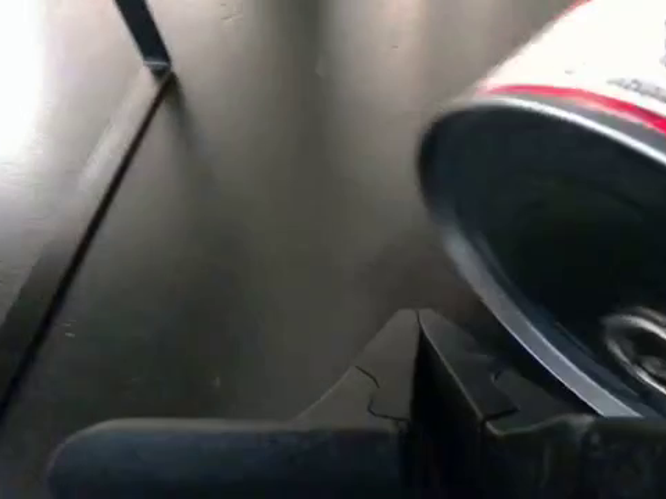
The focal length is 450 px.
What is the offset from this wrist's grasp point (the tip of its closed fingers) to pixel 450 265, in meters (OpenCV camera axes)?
(0.014, -0.015, 0.024)

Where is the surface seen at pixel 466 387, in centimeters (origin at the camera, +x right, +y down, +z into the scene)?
(2.0, 2.1, 6.5)

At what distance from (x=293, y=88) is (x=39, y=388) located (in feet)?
0.412

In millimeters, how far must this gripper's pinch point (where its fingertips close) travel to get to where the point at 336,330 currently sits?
26

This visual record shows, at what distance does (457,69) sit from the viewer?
0.175m

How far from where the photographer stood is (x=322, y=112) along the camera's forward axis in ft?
0.547

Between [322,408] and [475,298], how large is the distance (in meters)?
0.077

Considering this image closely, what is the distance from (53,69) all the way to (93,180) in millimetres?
63

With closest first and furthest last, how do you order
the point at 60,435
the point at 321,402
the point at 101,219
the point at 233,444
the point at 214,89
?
the point at 233,444 < the point at 321,402 < the point at 60,435 < the point at 101,219 < the point at 214,89

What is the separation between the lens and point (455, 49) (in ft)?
0.596

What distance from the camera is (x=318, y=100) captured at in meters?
0.170

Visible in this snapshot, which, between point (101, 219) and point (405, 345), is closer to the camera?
point (405, 345)

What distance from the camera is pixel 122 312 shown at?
0.132 meters

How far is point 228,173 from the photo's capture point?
0.154 m

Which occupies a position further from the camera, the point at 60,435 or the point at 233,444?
the point at 60,435

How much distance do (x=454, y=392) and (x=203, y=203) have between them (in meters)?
0.107

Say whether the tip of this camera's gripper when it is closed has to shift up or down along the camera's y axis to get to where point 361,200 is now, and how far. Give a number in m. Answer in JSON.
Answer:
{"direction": "up", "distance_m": 0.036}

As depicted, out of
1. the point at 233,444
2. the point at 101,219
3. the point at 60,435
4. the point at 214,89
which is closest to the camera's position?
the point at 233,444

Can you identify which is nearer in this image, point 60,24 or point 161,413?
point 161,413

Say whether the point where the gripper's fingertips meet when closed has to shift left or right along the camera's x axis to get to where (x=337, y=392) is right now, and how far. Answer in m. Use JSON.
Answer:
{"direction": "left", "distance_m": 0.021}

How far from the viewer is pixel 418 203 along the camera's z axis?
14.4cm

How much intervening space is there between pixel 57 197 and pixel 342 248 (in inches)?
3.69

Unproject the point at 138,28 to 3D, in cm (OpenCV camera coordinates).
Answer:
(-7.0, -8.0, 16.9)

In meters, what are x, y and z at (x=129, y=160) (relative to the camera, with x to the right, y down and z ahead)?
(-0.069, -0.031, 0.161)

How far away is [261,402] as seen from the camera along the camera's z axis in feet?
0.383

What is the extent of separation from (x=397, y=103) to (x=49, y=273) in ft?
0.415

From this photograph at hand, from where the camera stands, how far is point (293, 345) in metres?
0.123
